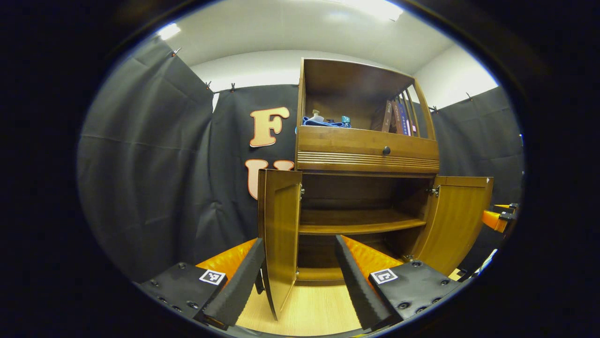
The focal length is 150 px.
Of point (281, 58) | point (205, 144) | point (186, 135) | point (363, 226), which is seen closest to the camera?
point (363, 226)

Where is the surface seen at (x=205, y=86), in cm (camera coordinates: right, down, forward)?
(-73.5, -74.7, 83.1)

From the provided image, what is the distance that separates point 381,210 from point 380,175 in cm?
39.5

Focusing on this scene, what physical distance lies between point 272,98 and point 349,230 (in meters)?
1.10

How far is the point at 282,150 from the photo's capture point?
977 mm

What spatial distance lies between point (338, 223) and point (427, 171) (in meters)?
0.42

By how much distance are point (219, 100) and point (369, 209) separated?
1442mm

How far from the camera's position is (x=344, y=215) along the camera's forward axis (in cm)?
65.5

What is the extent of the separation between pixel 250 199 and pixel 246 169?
24.7 cm

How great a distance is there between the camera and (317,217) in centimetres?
62.5

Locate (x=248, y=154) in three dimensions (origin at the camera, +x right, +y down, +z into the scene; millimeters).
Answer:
(-352, -125, 1002)

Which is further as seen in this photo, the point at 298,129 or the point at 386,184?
the point at 386,184

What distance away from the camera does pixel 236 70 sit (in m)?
1.11

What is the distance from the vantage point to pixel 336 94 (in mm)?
809

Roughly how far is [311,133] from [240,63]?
1.51 meters

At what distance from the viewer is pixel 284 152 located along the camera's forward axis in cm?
97.5

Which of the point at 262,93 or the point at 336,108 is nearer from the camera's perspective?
the point at 336,108

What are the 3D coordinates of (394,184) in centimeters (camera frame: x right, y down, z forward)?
(57.6, 9.7, 76.7)

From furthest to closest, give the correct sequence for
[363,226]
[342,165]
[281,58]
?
[281,58], [363,226], [342,165]

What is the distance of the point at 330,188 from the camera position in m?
0.80

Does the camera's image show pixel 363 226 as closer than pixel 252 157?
Yes

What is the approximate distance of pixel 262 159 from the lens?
98.8 centimetres

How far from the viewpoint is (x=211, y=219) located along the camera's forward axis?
880mm
